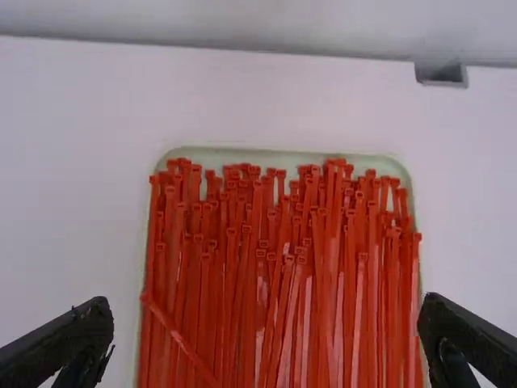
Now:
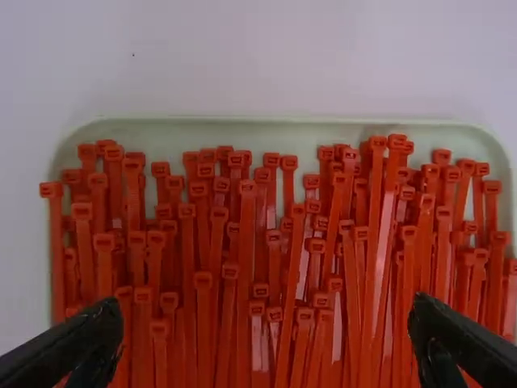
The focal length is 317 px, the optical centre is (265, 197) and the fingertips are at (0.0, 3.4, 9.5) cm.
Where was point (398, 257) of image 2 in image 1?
[345, 228]
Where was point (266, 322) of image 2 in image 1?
[266, 261]
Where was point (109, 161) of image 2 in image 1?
[184, 167]
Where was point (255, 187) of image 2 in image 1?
[262, 186]
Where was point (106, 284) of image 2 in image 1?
[178, 231]
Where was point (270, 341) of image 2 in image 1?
[268, 272]
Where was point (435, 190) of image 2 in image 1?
[365, 190]
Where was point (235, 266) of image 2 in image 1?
[249, 226]
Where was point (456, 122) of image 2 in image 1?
[379, 154]
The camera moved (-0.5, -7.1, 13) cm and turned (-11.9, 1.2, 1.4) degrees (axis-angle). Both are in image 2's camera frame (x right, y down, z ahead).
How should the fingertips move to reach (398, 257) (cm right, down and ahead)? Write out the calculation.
Same point in image 1: (345, 228)
Lens distortion: small
With the camera's turn undone = (345, 228) rotated by (11.9, -1.2, -1.4) degrees = (338, 160)
Parallax in y = 160 − 257 = -97 px
Pixels from centre = 160 − 197 = -37 px
Depth = (focal length × move down − pixels from centre × move ahead) / parallax = (317 × (-7.1) − (-37) × 13) / (-97) = (-2250.7 − (-481)) / (-97) = -1769.7 / (-97) = 18.2 cm
Right of the camera = (x − centre x) × depth / focal length = (398 − 265) × 18.2 / 317 = 7.6 cm
Down from the camera = (y − centre y) × depth / focal length = (257 − 197) × 18.2 / 317 = 3.4 cm
From the fingertips = (right, down, depth) − fingertips = (7.6, 3.4, 18.2) − (0.0, 3.4, 9.5) = (7.6, 0.0, 8.7) cm
Between the fingers? no
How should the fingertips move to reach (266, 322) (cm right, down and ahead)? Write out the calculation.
Same point in image 1: (266, 261)
Lens distortion: small
With the camera's turn undone = (266, 261) rotated by (11.9, -1.2, -1.4) degrees = (260, 194)
Parallax in y = 194 − 322 = -128 px
Pixels from centre = 194 − 197 = -3 px
Depth = (focal length × move down − pixels from centre × move ahead) / parallax = (317 × (-7.1) − (-3) × 13) / (-128) = (-2250.7 − (-39)) / (-128) = -2211.7 / (-128) = 17.3 cm
Right of the camera = (x − centre x) × depth / focal length = (266 − 265) × 17.3 / 317 = 0.1 cm
Down from the camera = (y − centre y) × depth / focal length = (322 − 197) × 17.3 / 317 = 6.8 cm
From the fingertips = (right, down, depth) − fingertips = (0.1, 6.8, 17.3) − (0.0, 3.4, 9.5) = (0.1, 3.4, 7.8) cm
Between the fingers? no
